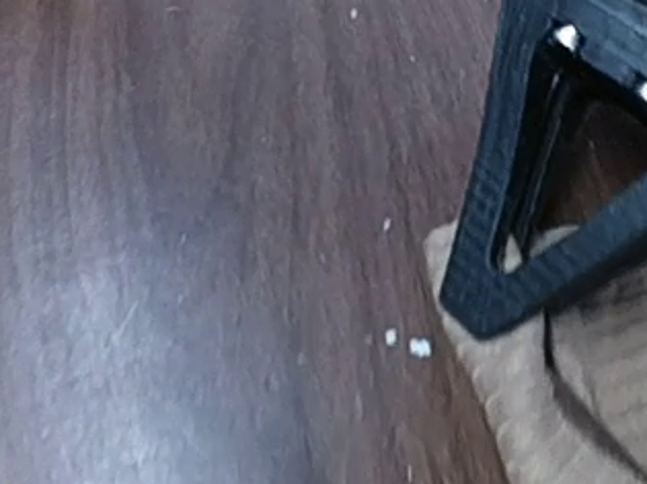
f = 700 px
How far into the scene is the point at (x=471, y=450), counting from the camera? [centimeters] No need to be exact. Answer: 15 cm
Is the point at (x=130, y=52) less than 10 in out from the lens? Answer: yes
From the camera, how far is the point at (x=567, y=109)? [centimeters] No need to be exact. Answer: 15 cm
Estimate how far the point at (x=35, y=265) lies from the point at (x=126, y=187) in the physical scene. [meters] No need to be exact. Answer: 0.03 m
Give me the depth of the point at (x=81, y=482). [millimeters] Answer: 150 mm
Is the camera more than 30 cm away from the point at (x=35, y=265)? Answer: no
